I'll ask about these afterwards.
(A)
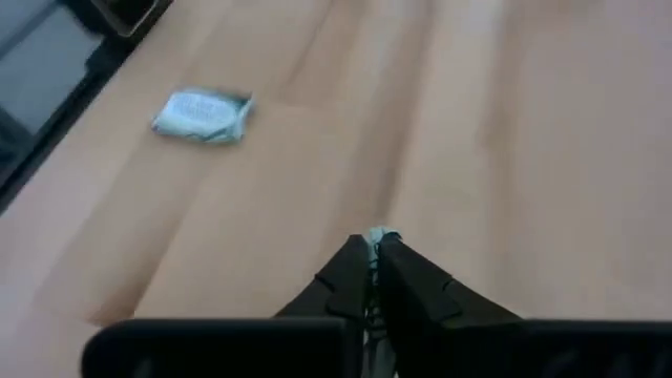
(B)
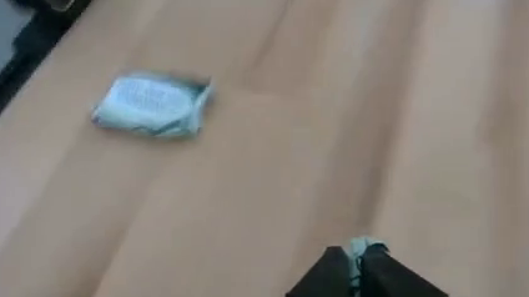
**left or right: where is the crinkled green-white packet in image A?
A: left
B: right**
A

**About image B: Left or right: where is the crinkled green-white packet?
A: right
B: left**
B

